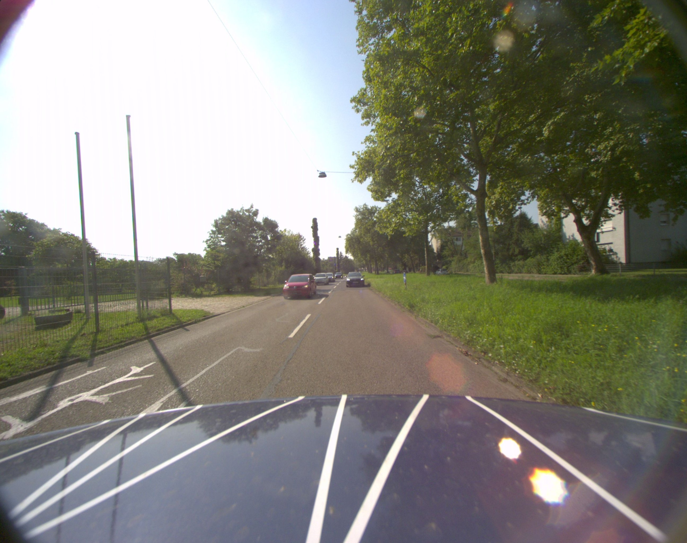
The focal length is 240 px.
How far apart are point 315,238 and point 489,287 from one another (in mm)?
35591

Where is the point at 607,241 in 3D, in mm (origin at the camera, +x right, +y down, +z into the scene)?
(30974, -3811, 28473)

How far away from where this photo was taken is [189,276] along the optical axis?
19.9 m

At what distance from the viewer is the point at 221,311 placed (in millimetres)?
11026

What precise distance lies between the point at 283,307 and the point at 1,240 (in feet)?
216

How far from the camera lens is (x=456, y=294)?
8711mm

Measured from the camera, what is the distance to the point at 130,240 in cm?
781

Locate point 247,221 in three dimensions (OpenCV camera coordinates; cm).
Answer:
(-922, -497, 2293)

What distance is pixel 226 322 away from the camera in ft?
27.4

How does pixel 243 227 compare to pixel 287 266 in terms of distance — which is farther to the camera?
pixel 287 266

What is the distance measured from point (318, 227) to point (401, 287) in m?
31.4

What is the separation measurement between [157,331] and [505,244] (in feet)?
150

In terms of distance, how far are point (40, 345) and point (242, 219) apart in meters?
18.3

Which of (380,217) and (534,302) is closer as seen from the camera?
(534,302)

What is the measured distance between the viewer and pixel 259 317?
9248 millimetres

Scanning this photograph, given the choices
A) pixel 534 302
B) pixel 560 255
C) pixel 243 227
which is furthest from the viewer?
pixel 560 255

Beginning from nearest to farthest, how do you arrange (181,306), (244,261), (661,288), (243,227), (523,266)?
(661,288) → (181,306) → (244,261) → (243,227) → (523,266)

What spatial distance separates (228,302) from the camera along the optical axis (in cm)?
1402

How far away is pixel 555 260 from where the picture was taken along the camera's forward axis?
97.3 feet

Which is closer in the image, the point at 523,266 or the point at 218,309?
the point at 218,309

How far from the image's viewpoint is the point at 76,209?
857 cm

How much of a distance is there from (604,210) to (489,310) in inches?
1172

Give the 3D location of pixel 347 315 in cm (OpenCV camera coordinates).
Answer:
(10, 155, 898)
